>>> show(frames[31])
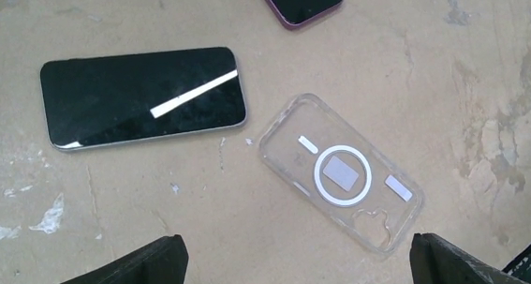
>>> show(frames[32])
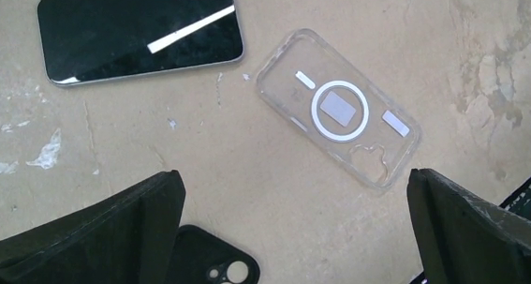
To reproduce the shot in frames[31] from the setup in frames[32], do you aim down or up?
Up
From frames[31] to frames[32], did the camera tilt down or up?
Down
